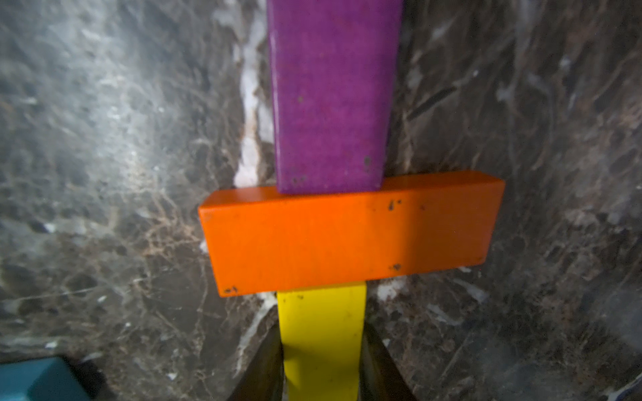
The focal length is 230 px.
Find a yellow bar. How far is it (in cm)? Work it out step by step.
Location: (321, 340)
Edge pixels: (284, 347), (361, 341)
Size in pixels = sqrt((361 - 284)^2 + (347 - 341)^2) = 77 px
Actual size: about 2.8 cm
Distance = focal length * actual size / size in pixels = 230 * 2.8 / 77 = 8.4 cm
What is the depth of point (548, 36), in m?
0.066
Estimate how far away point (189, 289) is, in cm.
8.4
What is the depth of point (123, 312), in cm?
8.4
